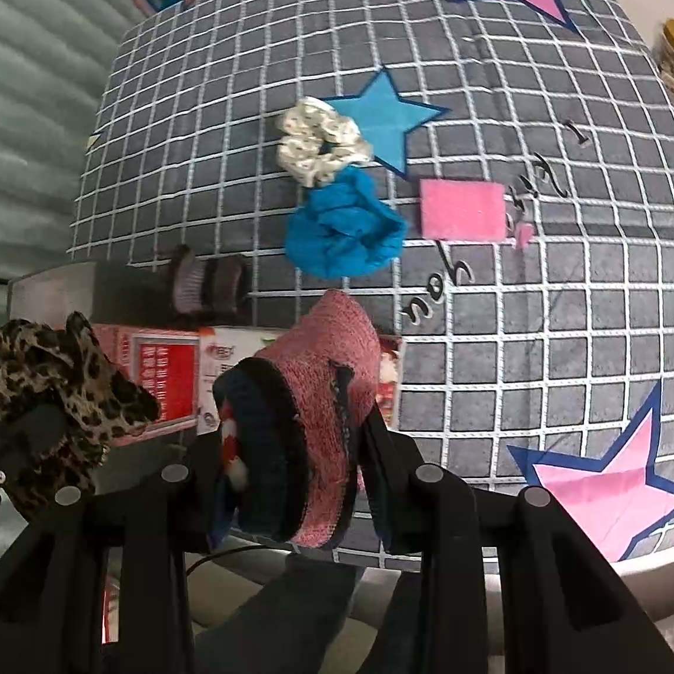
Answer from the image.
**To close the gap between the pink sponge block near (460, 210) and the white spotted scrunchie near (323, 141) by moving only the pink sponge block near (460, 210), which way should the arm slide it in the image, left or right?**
left

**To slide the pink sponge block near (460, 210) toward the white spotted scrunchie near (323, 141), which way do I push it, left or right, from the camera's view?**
left

